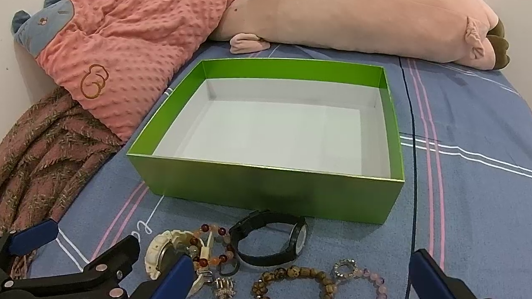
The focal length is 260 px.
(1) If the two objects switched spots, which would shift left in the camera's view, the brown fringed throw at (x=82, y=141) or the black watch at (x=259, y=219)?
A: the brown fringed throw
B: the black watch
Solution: B
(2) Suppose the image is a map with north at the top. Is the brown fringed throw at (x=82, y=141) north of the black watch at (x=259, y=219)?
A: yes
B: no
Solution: A
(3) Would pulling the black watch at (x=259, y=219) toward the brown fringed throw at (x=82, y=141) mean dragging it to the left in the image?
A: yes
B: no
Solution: A
